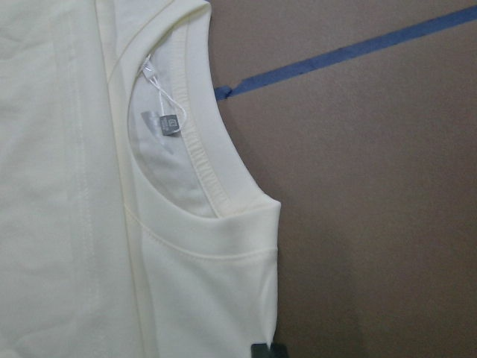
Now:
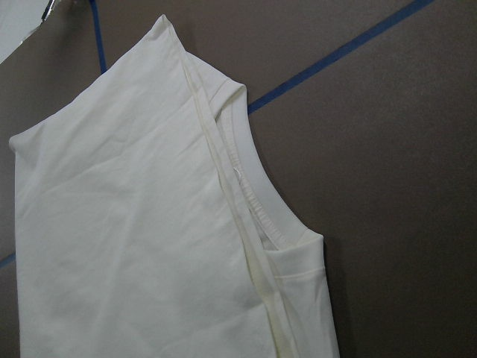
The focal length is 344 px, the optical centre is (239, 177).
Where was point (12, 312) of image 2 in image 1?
out of view
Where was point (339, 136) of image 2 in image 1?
[423, 138]
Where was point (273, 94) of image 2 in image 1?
[325, 59]
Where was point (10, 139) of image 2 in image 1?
out of view
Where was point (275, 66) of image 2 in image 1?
[330, 23]
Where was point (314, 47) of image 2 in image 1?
[390, 11]
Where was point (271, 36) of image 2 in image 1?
out of view
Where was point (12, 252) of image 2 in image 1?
out of view
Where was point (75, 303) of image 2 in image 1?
out of view
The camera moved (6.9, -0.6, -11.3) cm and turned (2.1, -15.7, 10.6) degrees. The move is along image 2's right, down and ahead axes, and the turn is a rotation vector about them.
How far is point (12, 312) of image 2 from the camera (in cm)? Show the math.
Same point in image 1: out of view, so can't triangulate
Depth by eye ~ 40.8 cm
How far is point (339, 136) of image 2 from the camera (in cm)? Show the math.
Same point in image 1: (423, 138)
Lens distortion: small
With the camera's turn undone = (423, 138) rotated by (-2.1, 15.7, -10.6) degrees = (554, 94)
Shift in x = 554 - 339 = 215 px
Pixels from centre = 554 - 239 = 315 px
Depth = (focal length * move right - pixels from centre * move ahead) / shift = (344 * 6.9 - 315 * (-11.3)) / 215 = (2373.6 - (-3559.5)) / 215 = 5933.1 / 215 = 27.6 cm
